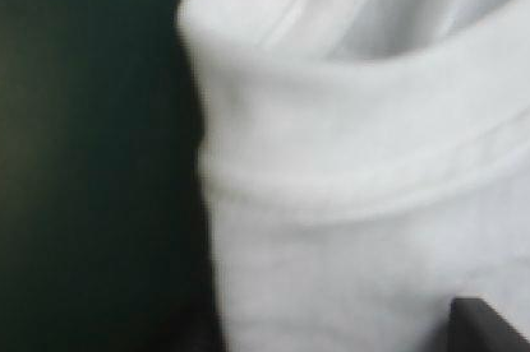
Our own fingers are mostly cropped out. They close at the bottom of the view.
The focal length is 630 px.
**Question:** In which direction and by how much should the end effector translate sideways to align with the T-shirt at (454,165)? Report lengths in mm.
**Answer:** Roughly 22mm to the right for the T-shirt at (454,165).

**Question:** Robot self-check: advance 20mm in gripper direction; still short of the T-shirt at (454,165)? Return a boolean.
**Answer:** false

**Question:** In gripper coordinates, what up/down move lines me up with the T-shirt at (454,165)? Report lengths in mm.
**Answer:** The up/down offset of the T-shirt at (454,165) from the tool axis, in the gripper frame, is 33mm up.

